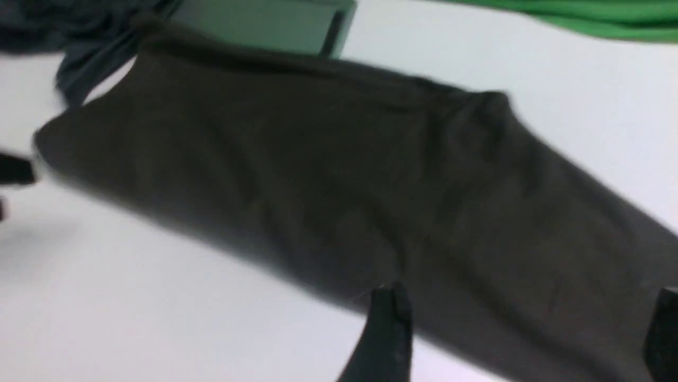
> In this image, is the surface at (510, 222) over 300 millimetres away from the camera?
Yes.
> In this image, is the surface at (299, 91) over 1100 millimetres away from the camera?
No.
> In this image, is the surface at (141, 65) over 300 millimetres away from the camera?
Yes.
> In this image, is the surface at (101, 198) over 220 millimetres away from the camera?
Yes.
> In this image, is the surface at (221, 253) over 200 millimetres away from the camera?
Yes.
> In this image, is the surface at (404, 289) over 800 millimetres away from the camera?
No.
